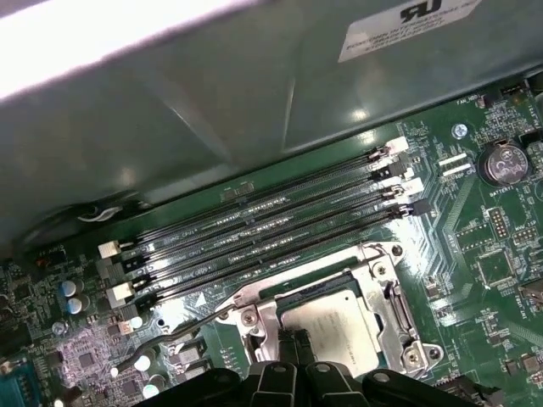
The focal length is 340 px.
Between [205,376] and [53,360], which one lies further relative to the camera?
[53,360]

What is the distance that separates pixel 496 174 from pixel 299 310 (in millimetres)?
120

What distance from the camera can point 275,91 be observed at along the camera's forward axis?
0.266ft

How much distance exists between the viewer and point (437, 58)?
99mm

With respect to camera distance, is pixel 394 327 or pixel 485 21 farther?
pixel 394 327

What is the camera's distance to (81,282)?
0.171 metres

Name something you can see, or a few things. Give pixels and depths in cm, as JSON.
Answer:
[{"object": "cpu", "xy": [340, 326], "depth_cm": 16.3}, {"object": "thin silver lever", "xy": [188, 330], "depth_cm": 16.5}, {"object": "cover", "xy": [397, 305], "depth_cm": 16.5}]

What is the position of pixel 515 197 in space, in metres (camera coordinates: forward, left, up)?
(0.172, -0.126, 0.005)

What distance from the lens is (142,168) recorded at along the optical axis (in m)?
0.113

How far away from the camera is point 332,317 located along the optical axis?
163 millimetres

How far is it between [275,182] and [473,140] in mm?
105

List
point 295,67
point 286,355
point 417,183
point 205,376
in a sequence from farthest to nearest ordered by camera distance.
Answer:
point 417,183 → point 286,355 → point 205,376 → point 295,67

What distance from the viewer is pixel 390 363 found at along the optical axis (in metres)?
0.165

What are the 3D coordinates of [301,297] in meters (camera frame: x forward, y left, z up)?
(0.167, -0.015, -0.045)

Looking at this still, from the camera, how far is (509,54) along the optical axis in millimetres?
128

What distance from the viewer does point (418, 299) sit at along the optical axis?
0.171 metres

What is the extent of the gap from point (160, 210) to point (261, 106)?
10.3 centimetres

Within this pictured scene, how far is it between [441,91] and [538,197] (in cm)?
7.9
